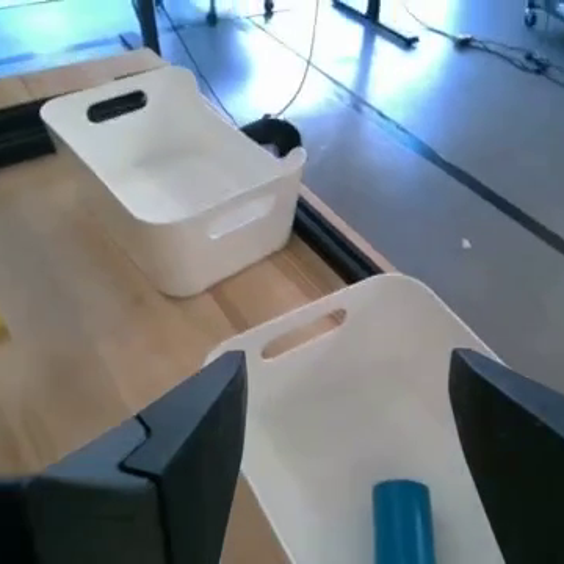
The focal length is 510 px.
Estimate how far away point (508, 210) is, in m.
1.918
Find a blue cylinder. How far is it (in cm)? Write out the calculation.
Location: (401, 502)
Endpoints: (373, 523), (431, 520)
Span in pixels = √((431 - 373)² + (523 - 520)²) = 58 px
Physical span ≈ 3.0 cm
Depth = focal length × physical span / span in pixels = 510 × 3.0 / 58 = 26.4 cm
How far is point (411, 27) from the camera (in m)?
3.132
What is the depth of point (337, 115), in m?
2.336
